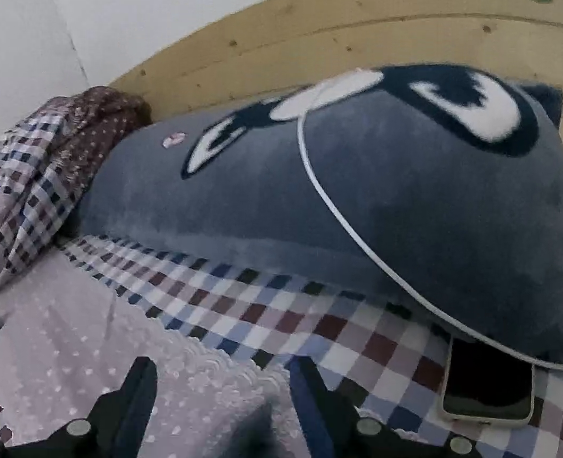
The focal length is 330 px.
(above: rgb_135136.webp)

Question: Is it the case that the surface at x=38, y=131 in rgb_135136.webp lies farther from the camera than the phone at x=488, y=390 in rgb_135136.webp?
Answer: yes

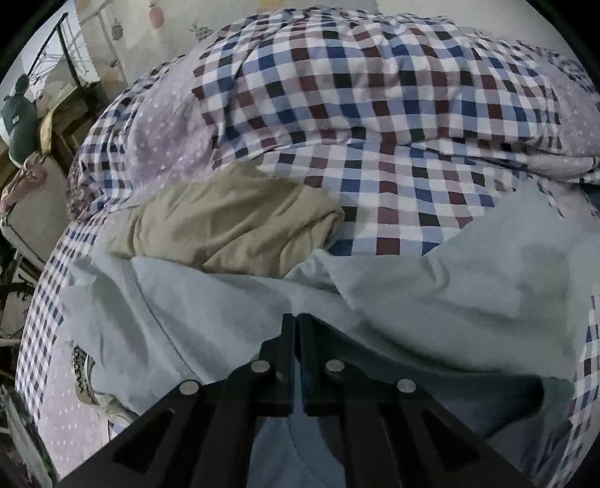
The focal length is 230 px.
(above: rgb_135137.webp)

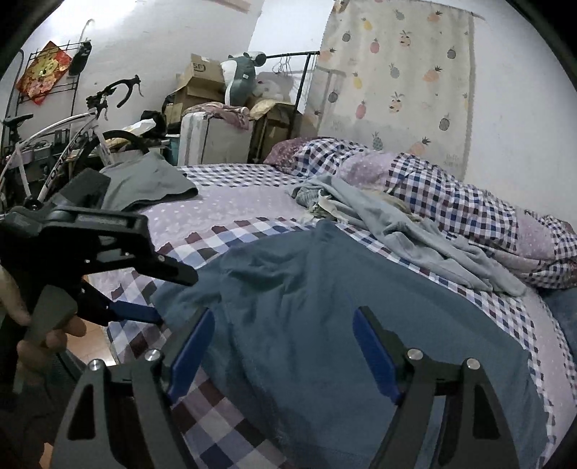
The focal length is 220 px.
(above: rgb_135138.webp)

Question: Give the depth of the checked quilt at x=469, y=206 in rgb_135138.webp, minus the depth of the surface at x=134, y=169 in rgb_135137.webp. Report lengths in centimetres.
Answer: 27

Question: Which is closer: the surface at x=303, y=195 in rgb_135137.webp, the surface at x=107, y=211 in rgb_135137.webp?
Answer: surface at x=303, y=195 in rgb_135137.webp

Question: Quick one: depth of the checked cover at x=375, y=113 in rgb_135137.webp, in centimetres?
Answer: 27

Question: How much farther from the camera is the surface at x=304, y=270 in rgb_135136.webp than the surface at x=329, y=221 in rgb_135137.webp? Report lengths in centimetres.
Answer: 13

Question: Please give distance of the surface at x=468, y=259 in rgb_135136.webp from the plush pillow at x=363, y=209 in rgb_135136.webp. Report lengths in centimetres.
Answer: 10

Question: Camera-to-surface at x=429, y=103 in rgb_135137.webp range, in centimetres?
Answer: 23

